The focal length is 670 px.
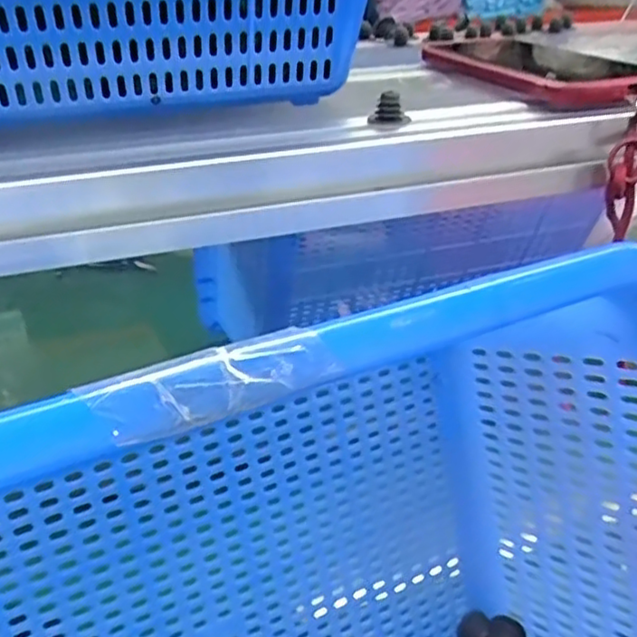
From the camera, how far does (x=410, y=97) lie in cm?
41.3

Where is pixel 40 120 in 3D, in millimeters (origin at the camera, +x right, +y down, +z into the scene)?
(-130, -92, 313)

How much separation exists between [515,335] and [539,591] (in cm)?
14.5

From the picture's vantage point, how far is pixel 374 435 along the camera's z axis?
34.6 centimetres

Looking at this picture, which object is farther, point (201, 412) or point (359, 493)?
point (359, 493)

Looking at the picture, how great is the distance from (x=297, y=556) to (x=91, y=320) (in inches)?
97.71

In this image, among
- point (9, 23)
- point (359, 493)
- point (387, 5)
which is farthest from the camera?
point (387, 5)

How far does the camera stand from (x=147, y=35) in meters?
0.302

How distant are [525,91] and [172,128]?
0.623 ft

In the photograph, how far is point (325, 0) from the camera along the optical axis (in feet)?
1.047

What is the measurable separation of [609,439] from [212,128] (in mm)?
243

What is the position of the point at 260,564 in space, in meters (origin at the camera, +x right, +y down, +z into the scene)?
(-0.028, 0.119, 0.325)

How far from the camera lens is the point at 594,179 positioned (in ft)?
1.211

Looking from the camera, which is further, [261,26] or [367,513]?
[367,513]

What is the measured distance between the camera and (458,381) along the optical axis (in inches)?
14.07

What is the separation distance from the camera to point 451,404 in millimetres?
360

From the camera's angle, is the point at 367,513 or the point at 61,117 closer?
the point at 61,117

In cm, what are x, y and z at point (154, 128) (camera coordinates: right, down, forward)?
(-8.1, -9.4, 33.3)

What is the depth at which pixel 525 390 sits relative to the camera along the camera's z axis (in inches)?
13.06

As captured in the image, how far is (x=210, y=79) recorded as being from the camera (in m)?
0.326

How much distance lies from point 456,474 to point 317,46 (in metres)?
0.237

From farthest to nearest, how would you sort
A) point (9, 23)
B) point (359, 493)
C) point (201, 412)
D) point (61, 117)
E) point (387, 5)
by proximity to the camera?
point (387, 5) → point (359, 493) → point (61, 117) → point (9, 23) → point (201, 412)

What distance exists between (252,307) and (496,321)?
326 mm
